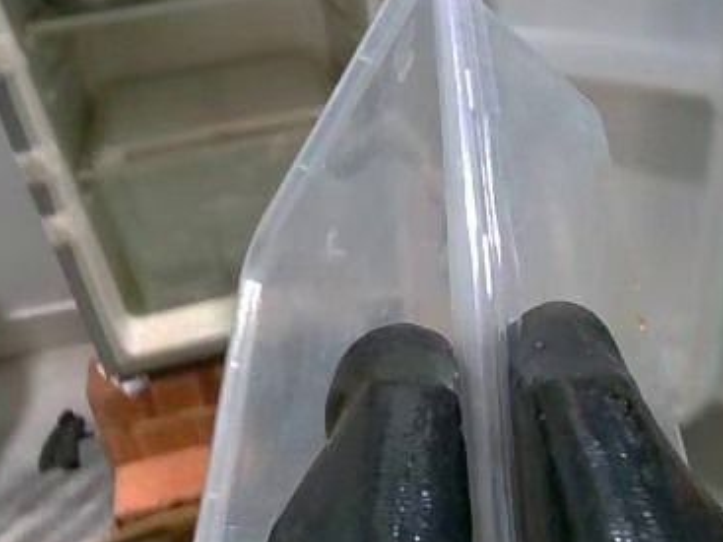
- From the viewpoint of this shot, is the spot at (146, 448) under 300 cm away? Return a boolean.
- True
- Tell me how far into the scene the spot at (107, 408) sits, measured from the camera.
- Looks like 102.4 cm.
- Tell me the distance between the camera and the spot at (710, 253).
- 63.5 cm.
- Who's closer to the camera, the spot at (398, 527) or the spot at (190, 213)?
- Looks like the spot at (398, 527).
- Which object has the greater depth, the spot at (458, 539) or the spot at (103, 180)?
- The spot at (103, 180), I'd say.
